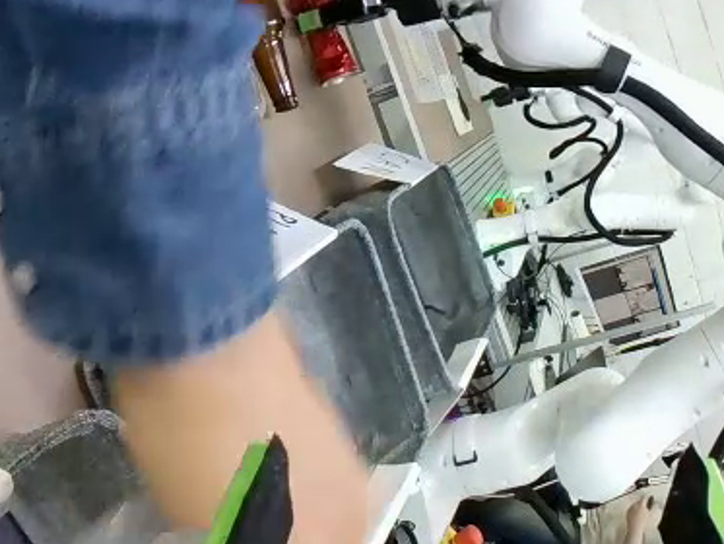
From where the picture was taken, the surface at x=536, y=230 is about 78 inches away.
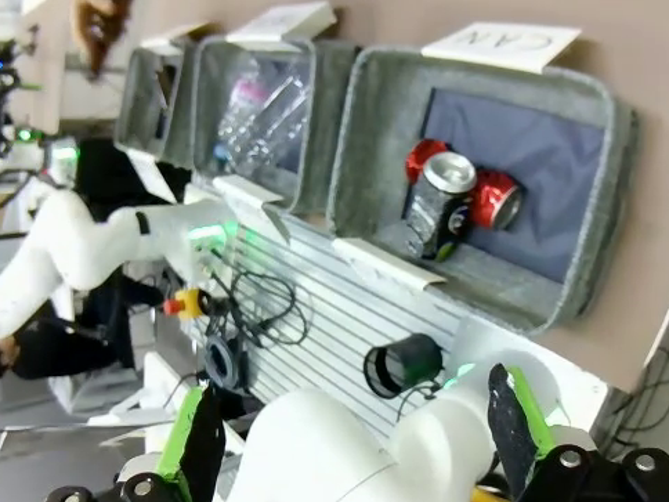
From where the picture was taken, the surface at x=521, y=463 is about 4 inches away.
